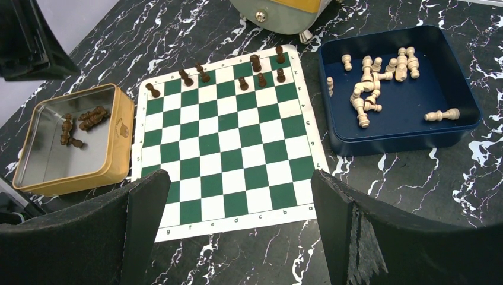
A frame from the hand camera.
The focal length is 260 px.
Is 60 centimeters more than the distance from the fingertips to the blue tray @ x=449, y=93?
yes

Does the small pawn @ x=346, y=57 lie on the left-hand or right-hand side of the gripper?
Hmm, right.

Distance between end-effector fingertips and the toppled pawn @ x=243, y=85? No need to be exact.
About 35 centimeters straight-line.

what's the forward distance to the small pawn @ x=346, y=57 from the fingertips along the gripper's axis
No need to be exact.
Approximately 32 centimeters.

